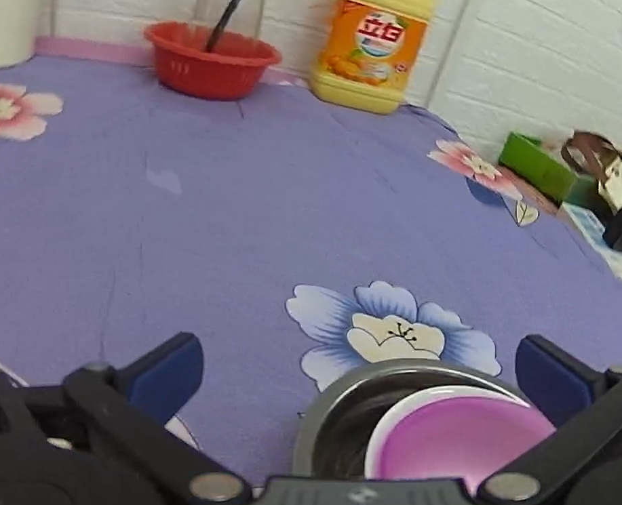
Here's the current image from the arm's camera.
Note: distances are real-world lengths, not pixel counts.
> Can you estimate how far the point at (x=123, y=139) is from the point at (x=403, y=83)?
In the real scene, the point at (x=403, y=83) and the point at (x=123, y=139) are separated by 17.6 inches, point to point.
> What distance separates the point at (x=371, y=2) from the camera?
From the look of it, the point at (x=371, y=2) is 25.2 inches from the camera.
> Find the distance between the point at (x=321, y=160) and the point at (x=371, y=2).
distance from the point at (x=321, y=160) to the point at (x=371, y=2) is roughly 11.1 inches
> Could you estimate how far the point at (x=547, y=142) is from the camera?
The camera sees the point at (x=547, y=142) at a depth of 39.7 inches.
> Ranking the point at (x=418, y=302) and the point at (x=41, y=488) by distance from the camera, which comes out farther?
When the point at (x=418, y=302) and the point at (x=41, y=488) are compared by camera distance, the farther is the point at (x=418, y=302).
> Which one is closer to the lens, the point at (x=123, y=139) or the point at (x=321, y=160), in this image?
In the comparison between the point at (x=123, y=139) and the point at (x=321, y=160), the closer to the camera is the point at (x=123, y=139).
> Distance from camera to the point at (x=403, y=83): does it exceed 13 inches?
yep
